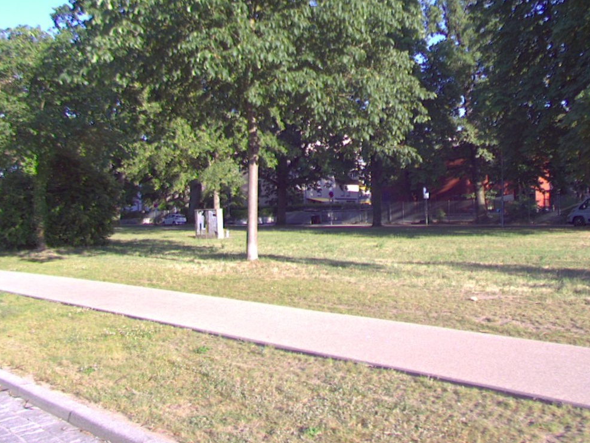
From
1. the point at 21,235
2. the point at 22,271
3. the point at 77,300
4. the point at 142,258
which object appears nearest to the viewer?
the point at 77,300

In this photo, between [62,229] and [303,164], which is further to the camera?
[303,164]

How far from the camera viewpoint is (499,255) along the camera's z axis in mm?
14622

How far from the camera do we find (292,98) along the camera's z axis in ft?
37.9

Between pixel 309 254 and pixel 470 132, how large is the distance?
101ft

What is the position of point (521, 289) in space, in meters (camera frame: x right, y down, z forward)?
(3.37, 0.98, 8.58)

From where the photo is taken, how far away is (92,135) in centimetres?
1988

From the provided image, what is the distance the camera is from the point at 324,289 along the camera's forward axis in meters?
9.34

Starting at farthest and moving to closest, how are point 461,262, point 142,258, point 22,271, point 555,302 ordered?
point 142,258, point 22,271, point 461,262, point 555,302

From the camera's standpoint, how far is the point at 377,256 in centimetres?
1617

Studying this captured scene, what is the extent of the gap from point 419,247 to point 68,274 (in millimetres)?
9910

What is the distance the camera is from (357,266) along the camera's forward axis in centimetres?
1284

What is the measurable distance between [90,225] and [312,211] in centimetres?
5340

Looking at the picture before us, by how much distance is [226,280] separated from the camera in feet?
35.9

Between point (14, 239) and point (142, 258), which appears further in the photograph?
point (14, 239)

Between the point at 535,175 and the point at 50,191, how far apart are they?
140ft

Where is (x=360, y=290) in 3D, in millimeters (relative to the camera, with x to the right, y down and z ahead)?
(991, 1007, 8937)

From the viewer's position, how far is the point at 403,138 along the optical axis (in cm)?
1338

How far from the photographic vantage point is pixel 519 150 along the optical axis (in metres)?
30.2

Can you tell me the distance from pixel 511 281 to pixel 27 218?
16.5m

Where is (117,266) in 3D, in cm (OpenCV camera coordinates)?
(-417, 103, 1472)

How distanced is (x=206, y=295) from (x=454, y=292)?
4.06 meters

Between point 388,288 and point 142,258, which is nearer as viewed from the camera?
point 388,288
